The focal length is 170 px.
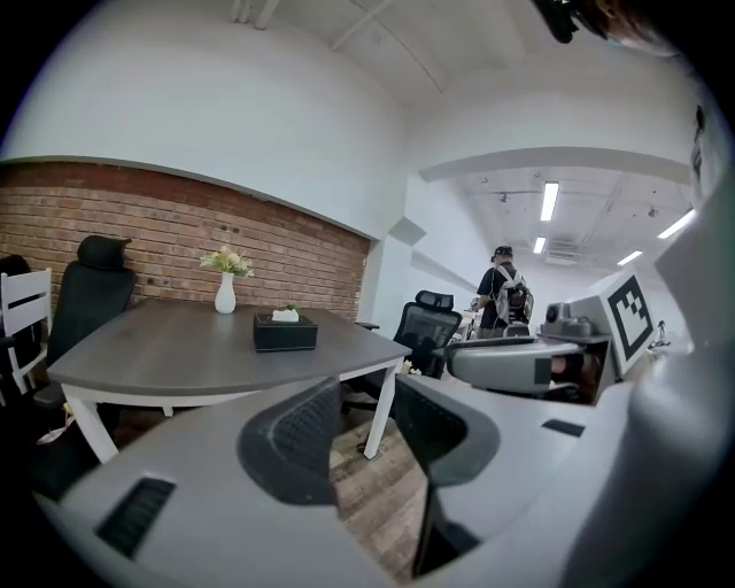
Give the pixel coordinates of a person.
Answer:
(504,301)

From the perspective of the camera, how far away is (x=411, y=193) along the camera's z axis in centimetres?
135.5

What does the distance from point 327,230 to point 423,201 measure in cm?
93.6

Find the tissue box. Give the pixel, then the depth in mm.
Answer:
[286, 333], 530 mm

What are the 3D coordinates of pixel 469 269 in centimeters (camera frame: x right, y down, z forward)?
(212.2, -51.8, 332.4)

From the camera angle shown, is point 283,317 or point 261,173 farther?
point 261,173

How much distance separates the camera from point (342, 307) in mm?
1491

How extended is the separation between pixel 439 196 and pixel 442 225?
0.413 meters

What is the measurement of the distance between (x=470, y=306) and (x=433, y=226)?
3.118 m

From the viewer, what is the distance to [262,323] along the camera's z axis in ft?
1.585

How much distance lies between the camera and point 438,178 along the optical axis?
143.2 centimetres

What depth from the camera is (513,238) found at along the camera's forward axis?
4.016 meters

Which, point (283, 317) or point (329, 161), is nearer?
point (283, 317)

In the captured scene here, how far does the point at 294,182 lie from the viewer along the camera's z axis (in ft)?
2.992

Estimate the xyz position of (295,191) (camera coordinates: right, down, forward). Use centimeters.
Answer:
(-44.4, -63.3, 93.1)

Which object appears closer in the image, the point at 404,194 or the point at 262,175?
the point at 262,175

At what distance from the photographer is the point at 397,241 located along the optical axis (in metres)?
1.560

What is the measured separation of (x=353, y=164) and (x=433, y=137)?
2.974 ft

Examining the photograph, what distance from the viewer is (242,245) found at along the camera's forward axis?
0.893m
